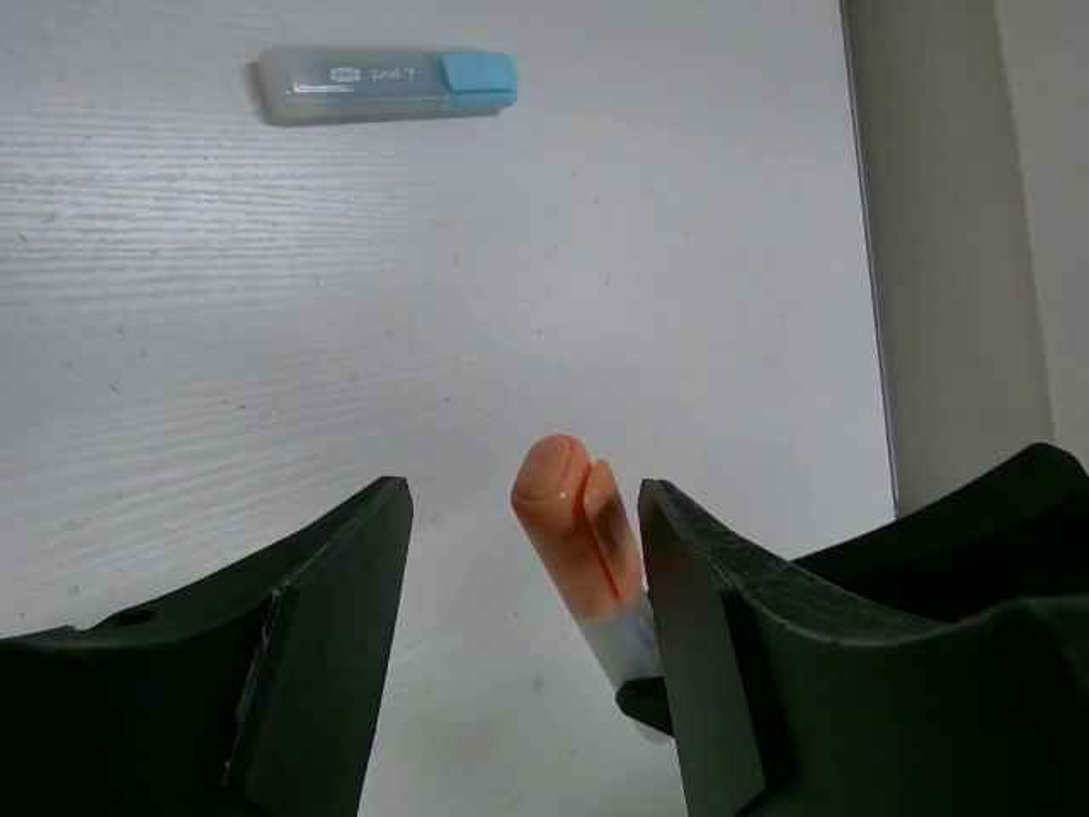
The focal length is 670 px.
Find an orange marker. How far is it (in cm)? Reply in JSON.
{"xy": [565, 494], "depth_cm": 13.5}
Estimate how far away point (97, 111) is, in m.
0.204
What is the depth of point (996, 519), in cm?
16.4
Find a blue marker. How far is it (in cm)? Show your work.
Location: (308, 84)
Endpoints: (387, 50), (387, 116)
Size in the image = 116 - 50 = 66 px
Actual size: about 2.5 cm
Distance = focal length * actual size / size in the image = 670 * 2.5 / 66 = 25.4 cm
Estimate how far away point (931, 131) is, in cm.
61.0
